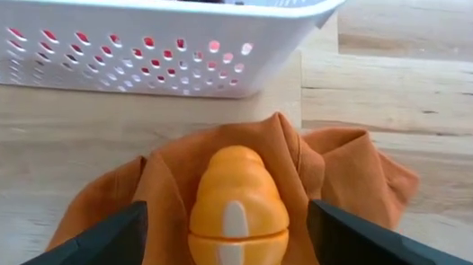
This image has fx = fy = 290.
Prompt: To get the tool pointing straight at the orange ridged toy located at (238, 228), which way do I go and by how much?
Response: Right 3 mm, then down 9 mm.

